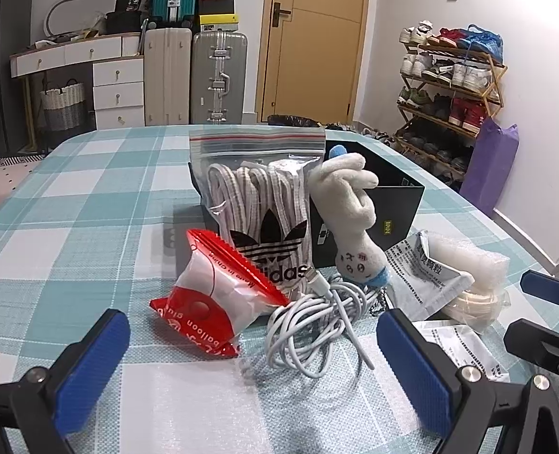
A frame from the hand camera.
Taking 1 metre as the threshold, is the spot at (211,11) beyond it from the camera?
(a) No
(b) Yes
(b) Yes

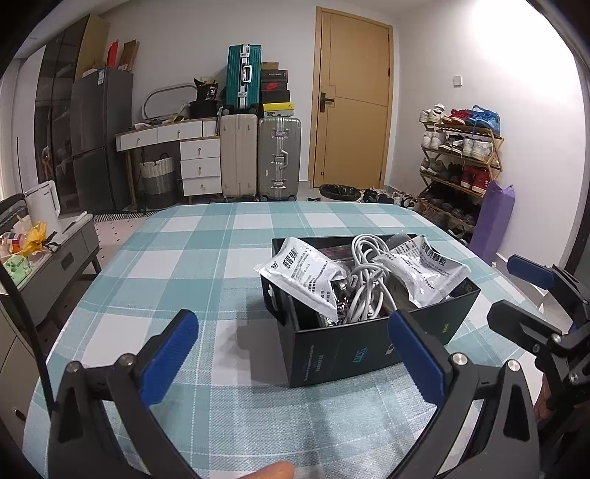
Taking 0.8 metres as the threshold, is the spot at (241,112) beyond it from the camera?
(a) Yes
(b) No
(a) Yes

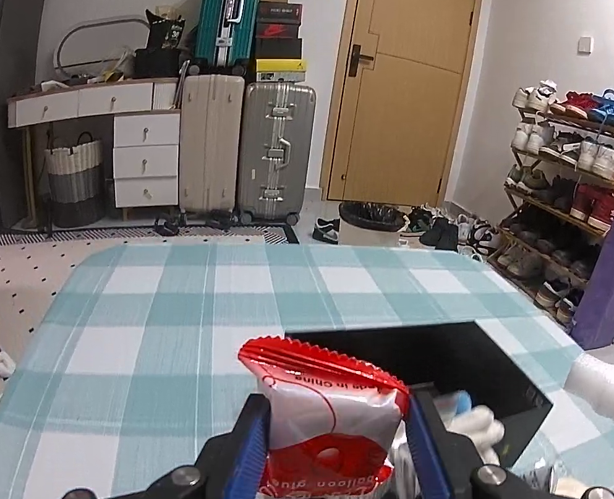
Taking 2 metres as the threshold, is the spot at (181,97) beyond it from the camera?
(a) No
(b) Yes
(a) No

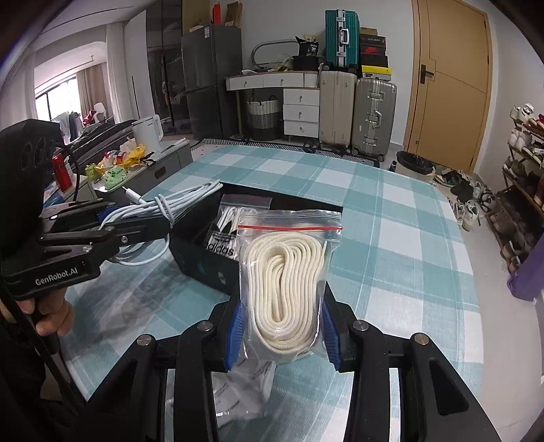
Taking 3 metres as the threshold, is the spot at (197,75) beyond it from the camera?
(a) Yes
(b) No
(b) No

